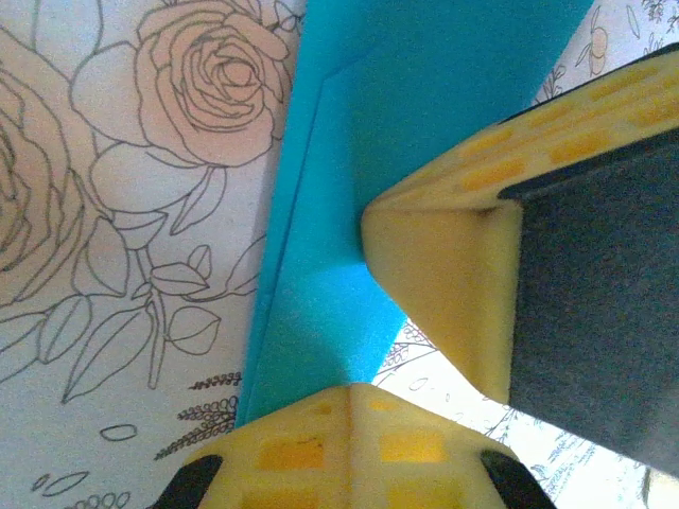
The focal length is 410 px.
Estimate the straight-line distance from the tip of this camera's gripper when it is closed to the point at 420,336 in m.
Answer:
0.026

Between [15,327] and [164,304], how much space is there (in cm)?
2.0

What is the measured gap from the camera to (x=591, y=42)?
124 mm

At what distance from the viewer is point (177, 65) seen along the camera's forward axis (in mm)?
64

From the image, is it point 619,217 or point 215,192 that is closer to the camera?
point 619,217

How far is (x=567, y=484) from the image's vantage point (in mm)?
178

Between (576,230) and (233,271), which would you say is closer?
(576,230)

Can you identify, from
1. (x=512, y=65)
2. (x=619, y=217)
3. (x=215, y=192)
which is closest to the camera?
(x=619, y=217)

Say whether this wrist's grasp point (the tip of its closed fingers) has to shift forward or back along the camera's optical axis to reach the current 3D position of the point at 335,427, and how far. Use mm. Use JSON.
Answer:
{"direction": "back", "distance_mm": 22}

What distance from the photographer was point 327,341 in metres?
0.089

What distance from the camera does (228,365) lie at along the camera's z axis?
7.8cm

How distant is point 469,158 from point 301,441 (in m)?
0.059

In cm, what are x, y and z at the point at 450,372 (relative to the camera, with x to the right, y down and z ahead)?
(3.0, 3.3, 11.7)

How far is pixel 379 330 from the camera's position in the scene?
96 mm

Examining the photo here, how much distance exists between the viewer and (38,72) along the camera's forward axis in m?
0.055

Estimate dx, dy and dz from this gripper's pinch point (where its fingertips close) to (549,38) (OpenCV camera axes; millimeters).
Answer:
(54, -93, 16)

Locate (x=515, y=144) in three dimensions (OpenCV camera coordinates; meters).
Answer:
(0.030, -0.019, 0.071)

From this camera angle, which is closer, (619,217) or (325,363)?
(619,217)

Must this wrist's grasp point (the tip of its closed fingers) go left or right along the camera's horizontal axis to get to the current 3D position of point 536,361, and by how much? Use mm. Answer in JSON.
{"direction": "right", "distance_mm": 27}

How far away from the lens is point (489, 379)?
6.6 cm

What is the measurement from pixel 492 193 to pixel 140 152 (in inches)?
2.07

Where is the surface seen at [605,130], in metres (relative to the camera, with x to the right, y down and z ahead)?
(0.036, -0.017, 0.056)

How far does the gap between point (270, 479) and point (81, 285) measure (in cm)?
4.0

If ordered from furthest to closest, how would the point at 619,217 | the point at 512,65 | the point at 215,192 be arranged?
the point at 512,65 > the point at 215,192 > the point at 619,217

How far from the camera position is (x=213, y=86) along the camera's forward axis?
2.64 inches

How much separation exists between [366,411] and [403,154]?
0.175 ft

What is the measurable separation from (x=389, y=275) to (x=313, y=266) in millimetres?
15
